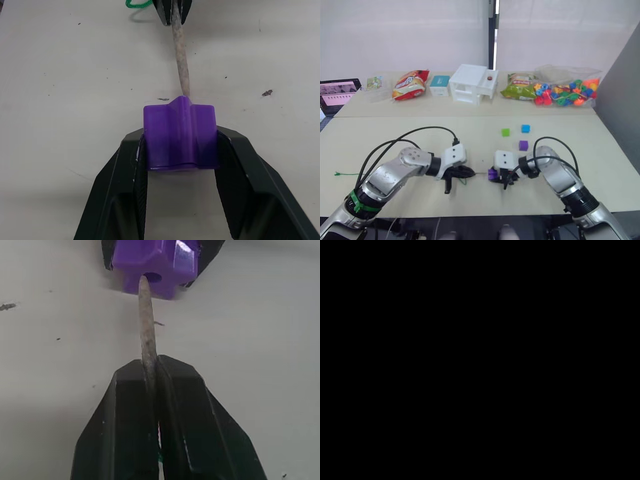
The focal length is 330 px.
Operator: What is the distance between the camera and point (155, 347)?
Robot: 10.9 centimeters
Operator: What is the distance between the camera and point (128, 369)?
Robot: 8.7 centimeters
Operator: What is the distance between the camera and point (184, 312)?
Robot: 13.7 centimeters
